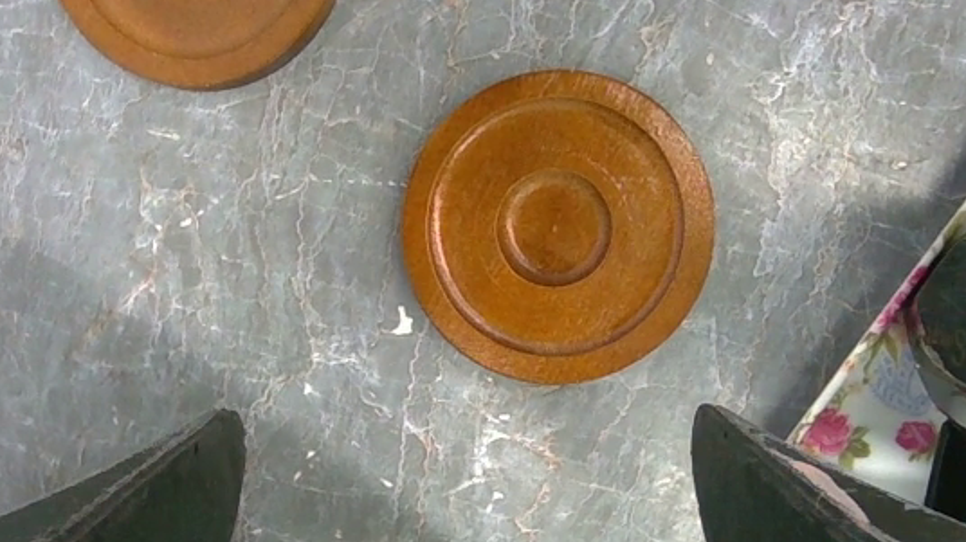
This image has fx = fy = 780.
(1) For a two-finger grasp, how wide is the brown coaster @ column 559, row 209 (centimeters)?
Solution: ~10.7 cm
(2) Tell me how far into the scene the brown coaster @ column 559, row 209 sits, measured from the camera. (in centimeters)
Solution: ~27.6 cm
